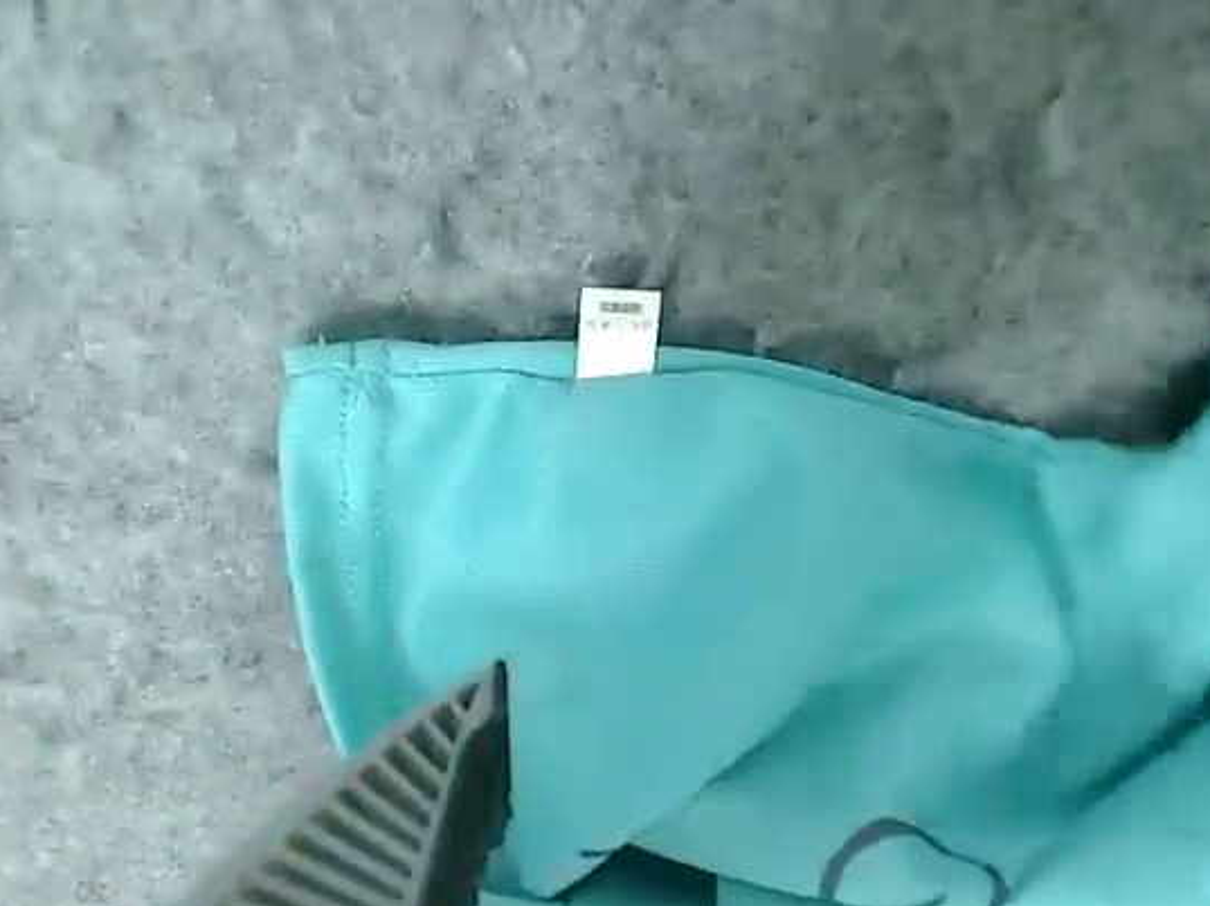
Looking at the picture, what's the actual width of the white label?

About 1.3 centimetres.

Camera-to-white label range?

About 16.6 centimetres.

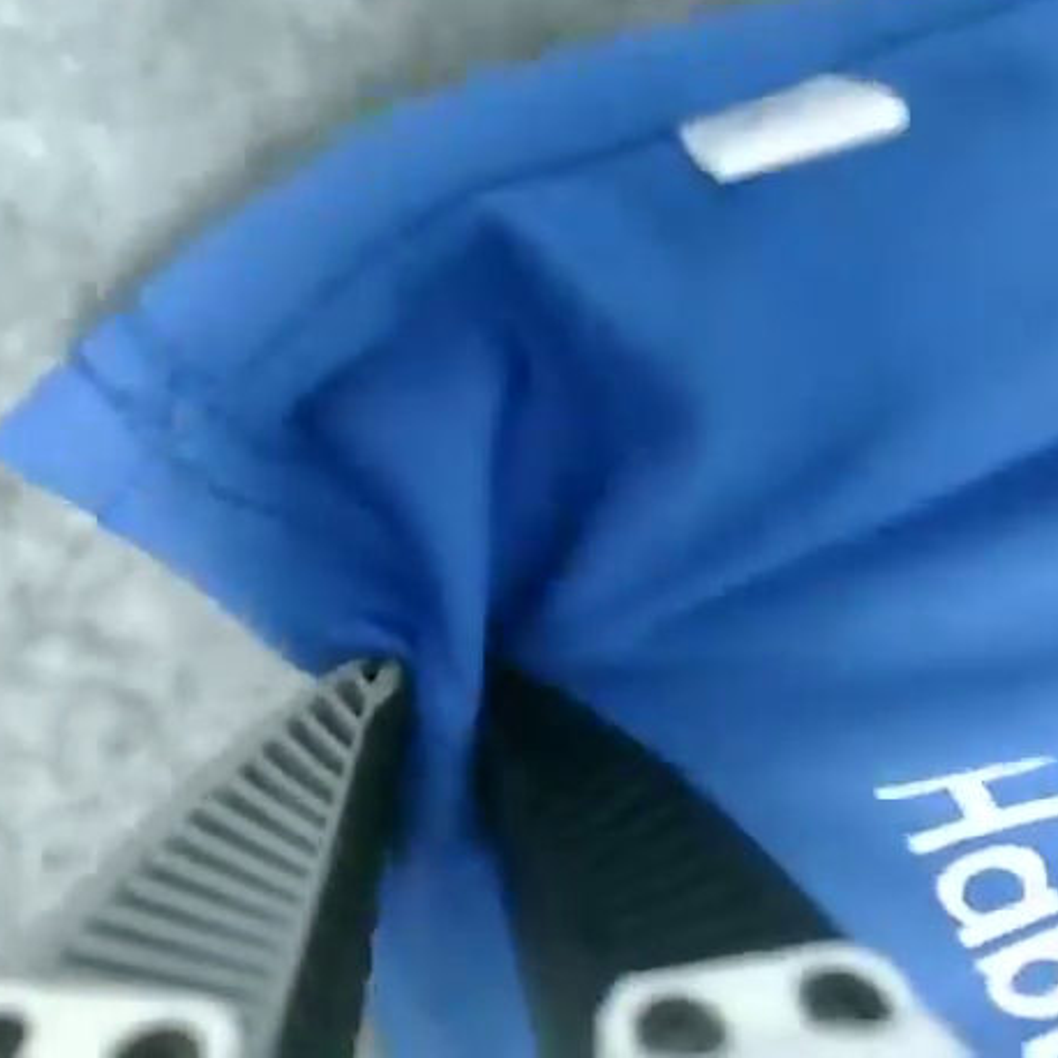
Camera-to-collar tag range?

About 11.6 centimetres.

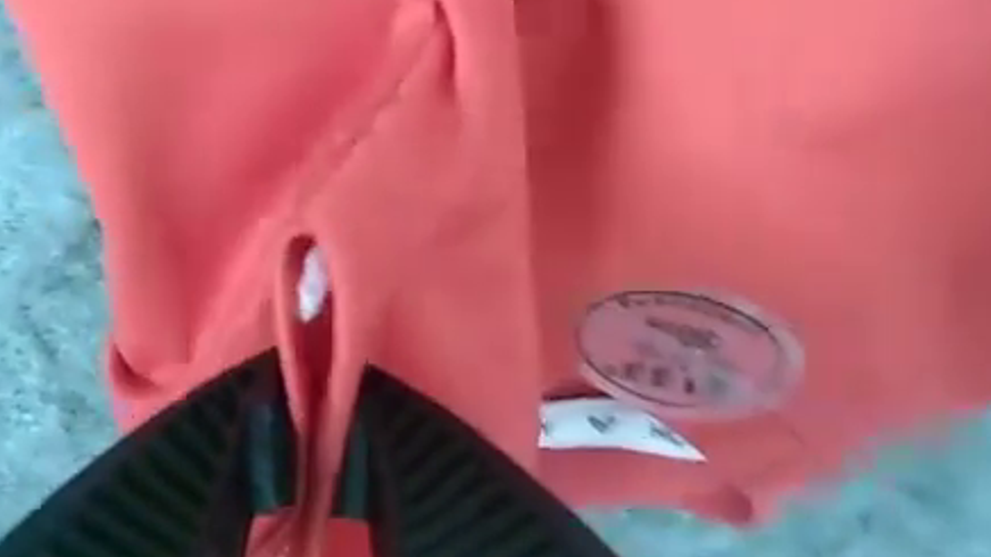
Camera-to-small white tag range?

About 18.9 centimetres.

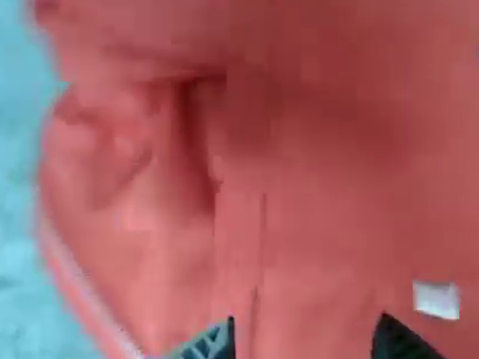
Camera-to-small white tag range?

About 18.9 centimetres.

